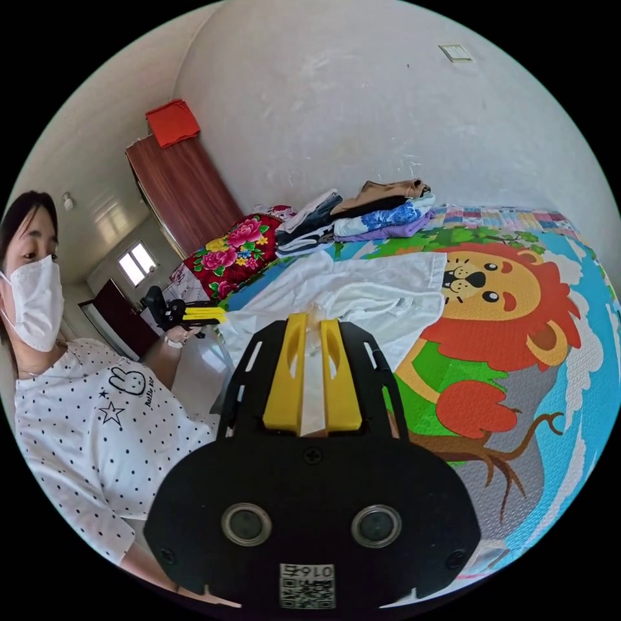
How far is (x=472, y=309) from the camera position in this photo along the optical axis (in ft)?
0.853

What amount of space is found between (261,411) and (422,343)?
29.4cm

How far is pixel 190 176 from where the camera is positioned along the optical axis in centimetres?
126.3

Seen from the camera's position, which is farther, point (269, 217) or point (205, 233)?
point (205, 233)

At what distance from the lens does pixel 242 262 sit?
1.090 metres

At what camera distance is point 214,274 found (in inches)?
40.12

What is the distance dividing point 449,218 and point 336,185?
0.746 m

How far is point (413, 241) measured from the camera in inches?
22.12

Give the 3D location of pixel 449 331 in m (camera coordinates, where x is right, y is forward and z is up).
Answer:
(0.232, 0.260, -0.024)

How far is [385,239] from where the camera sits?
679 mm

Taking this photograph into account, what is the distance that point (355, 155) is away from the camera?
77.8 centimetres

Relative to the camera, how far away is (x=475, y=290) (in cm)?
28.5

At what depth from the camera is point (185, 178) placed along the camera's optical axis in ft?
4.078

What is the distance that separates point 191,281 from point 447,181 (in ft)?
5.242

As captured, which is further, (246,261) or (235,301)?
(246,261)

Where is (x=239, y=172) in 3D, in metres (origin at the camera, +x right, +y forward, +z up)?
(-0.712, 1.341, 1.392)

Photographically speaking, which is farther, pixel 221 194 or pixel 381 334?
pixel 221 194

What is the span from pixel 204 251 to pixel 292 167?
0.903 m

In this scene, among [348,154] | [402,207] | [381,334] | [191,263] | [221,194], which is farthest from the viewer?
[221,194]

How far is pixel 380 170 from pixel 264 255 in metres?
0.887

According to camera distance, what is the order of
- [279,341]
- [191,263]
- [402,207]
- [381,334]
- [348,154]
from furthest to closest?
[191,263] > [348,154] > [402,207] > [381,334] > [279,341]

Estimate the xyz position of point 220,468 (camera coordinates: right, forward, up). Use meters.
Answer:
(-0.028, 0.039, -0.045)

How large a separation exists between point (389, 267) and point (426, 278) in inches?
4.92
